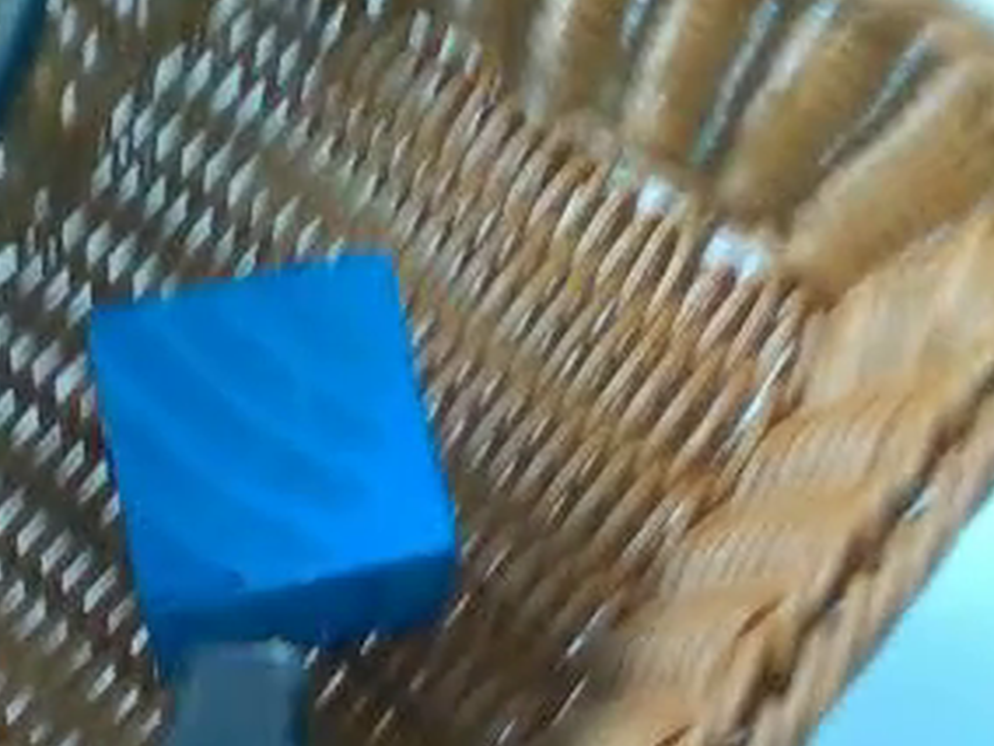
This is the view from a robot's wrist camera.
Taking x to grow rightward, would the offset dx = x_centre - x_object for the blue cube at [288, 513] be negative or positive? -> Positive.
To get the blue cube at [288, 513] out of the picture by the longest sideways route, do I slide it left or right? -> Right.
